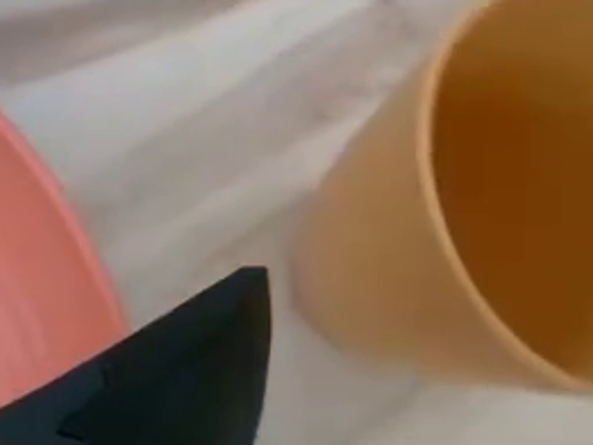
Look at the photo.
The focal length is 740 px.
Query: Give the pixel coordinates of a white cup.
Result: This photo doesn't show any white cup.
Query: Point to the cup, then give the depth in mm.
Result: 548,185, 178 mm
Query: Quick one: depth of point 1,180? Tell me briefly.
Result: Estimated at 156 mm.
